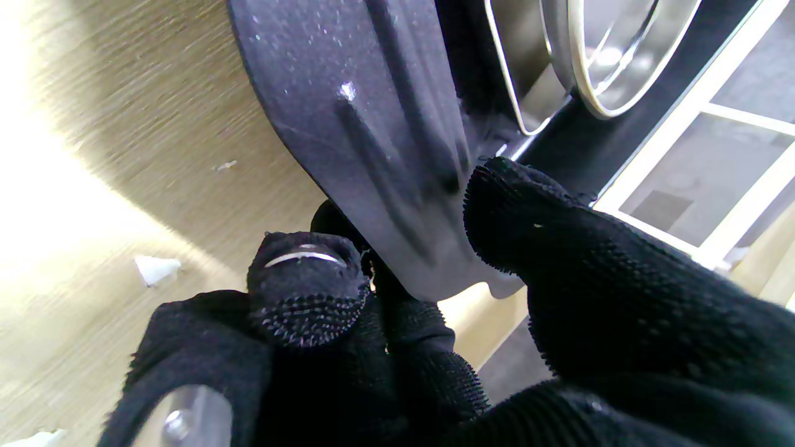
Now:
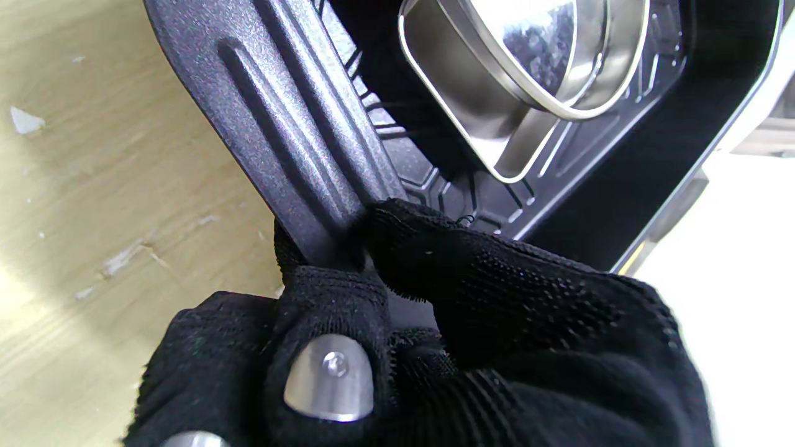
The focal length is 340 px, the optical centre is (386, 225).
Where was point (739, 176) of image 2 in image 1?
out of view
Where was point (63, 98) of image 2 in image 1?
[206, 224]
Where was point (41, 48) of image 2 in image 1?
[176, 162]
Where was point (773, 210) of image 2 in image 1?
out of view
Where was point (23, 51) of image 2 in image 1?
[151, 172]
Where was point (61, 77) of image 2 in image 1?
[203, 198]
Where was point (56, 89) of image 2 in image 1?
[197, 214]
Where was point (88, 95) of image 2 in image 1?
[237, 212]
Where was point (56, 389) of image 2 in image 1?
out of view
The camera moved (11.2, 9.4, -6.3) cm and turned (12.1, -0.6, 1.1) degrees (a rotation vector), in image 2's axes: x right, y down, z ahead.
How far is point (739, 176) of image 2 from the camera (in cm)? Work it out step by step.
Same point in image 1: out of view, so can't triangulate
Depth by eye ≈ 49.3 cm
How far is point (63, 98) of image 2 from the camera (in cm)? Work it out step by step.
Same point in image 1: (206, 224)
Lens distortion: small
Corrected for the turn = (206, 224) rotated by (-12.1, 0.6, -1.1) degrees = (207, 300)
Parallax in y = 300 - 98 = 202 px
Pixels from centre = 300 - 225 = 75 px
Depth = (focal length · move down - pixels from centre · move ahead) / parallax = (340 · 9.4 - 75 · (-6.3)) / 202 = (3196 - (-472.5)) / 202 = 3668.5 / 202 = 18.2 cm
